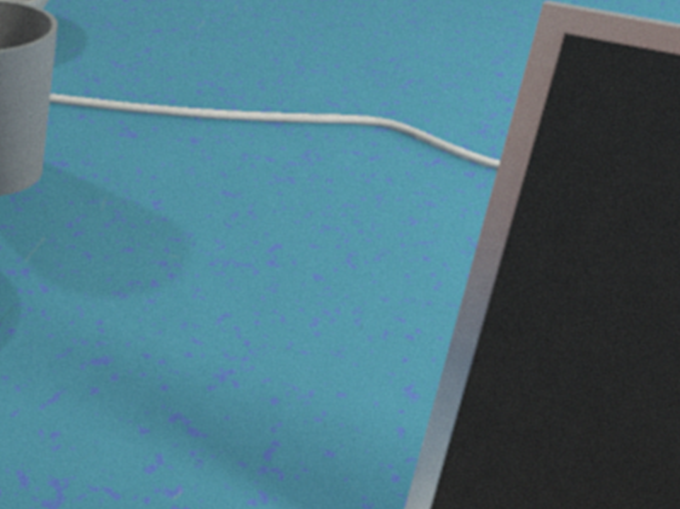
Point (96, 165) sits 595 mm from the camera.
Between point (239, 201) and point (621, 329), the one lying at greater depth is point (239, 201).
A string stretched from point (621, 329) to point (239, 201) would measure 307 mm.
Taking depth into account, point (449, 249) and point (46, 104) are 266 mm apart.
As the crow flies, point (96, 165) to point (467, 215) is 250 mm.
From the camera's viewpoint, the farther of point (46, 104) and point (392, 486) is point (46, 104).
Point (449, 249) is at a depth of 568 mm.
